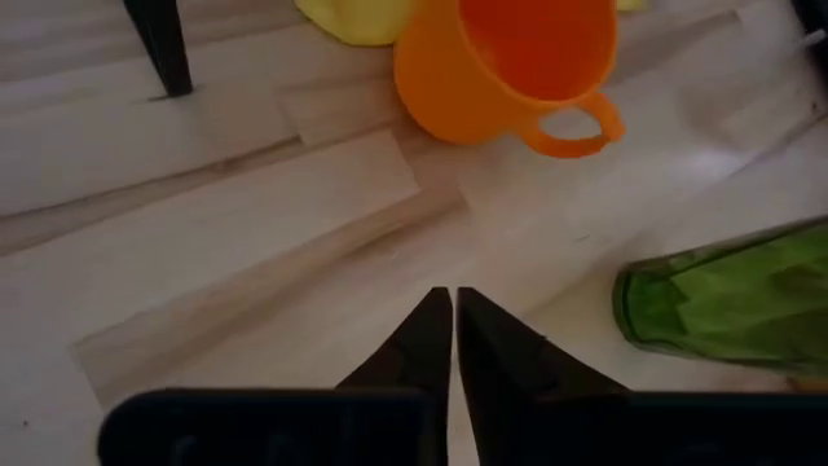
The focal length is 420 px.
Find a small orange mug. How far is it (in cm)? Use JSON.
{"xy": [501, 62], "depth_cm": 25.0}
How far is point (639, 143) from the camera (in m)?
0.327
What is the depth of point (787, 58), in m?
0.445
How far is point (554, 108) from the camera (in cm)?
17.7
